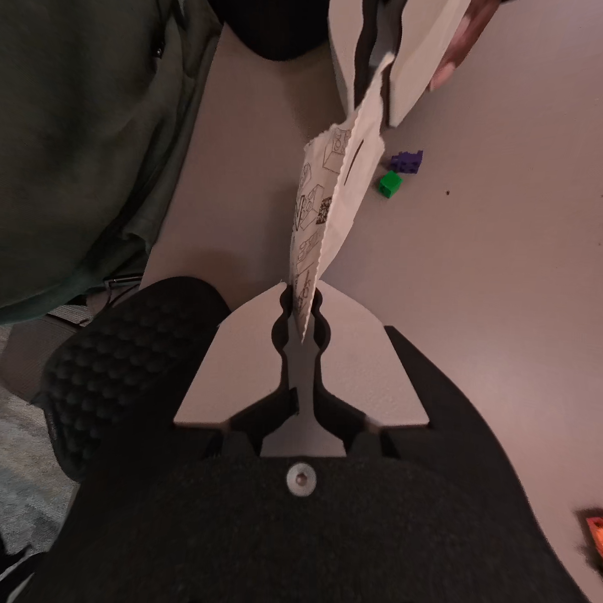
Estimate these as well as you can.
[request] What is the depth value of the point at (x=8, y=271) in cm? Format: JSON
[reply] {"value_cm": 16.6}
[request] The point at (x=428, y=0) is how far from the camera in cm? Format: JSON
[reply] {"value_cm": 11.4}
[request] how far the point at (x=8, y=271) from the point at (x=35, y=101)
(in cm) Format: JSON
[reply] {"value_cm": 10.5}
